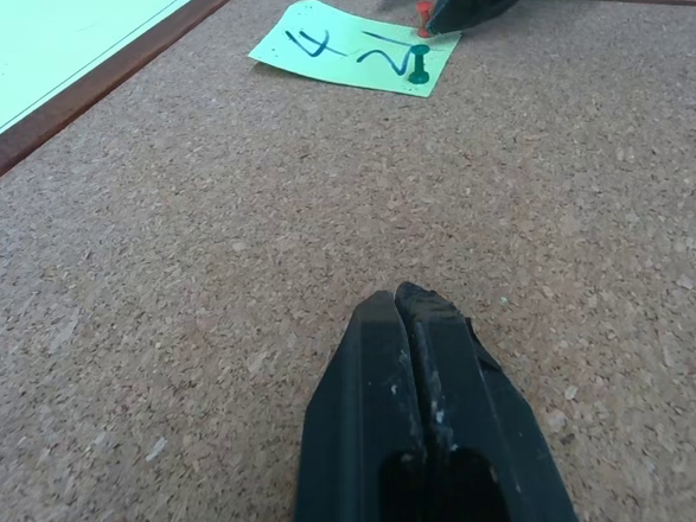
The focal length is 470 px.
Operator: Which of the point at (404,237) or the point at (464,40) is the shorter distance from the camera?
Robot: The point at (404,237).
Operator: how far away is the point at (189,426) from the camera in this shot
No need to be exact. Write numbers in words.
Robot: Nine centimetres.
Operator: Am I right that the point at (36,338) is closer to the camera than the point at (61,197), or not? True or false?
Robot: True.
